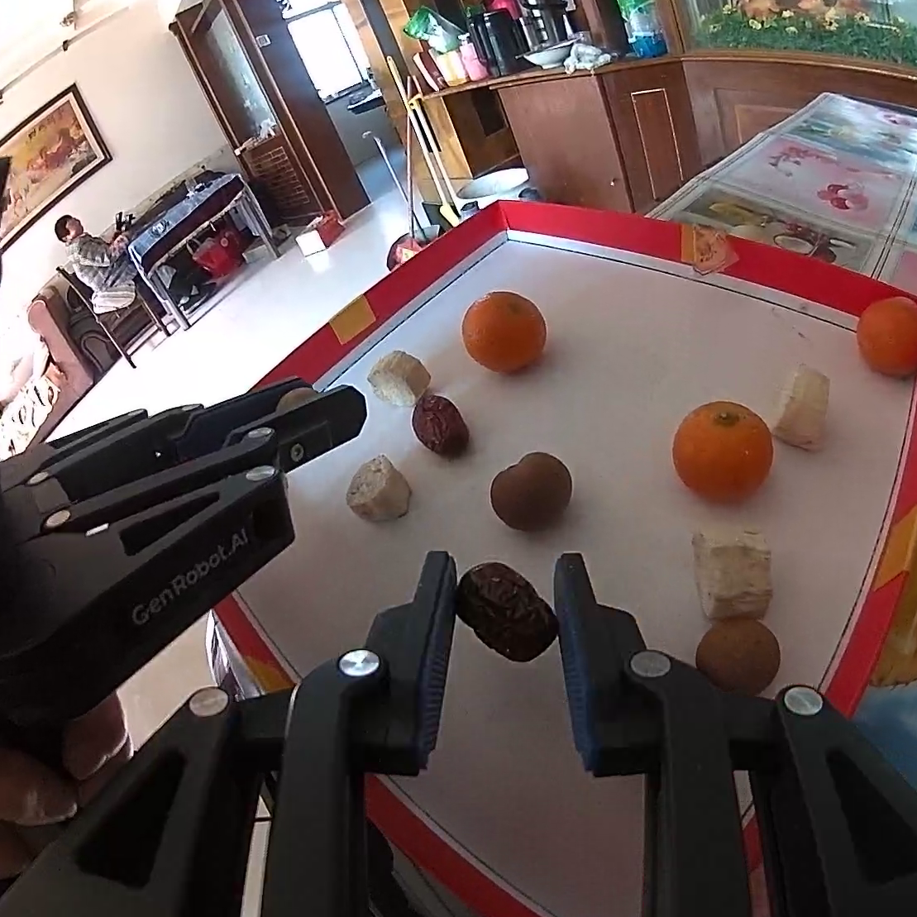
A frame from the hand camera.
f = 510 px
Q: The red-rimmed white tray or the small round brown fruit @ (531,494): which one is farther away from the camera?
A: the small round brown fruit
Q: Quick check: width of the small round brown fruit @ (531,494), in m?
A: ~0.026 meters
